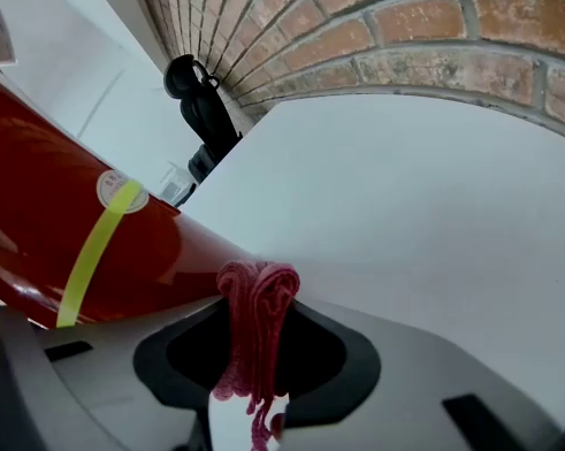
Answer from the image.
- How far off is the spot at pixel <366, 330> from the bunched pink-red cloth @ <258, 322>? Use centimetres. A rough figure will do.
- About 9 centimeters apart.
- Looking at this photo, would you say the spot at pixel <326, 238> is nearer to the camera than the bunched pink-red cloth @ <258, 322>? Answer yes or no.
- No.
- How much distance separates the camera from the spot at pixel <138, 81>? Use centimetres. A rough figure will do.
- The spot at pixel <138, 81> sits about 134 centimeters away.
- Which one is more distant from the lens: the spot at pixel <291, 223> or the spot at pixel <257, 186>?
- The spot at pixel <257, 186> is the farther one.
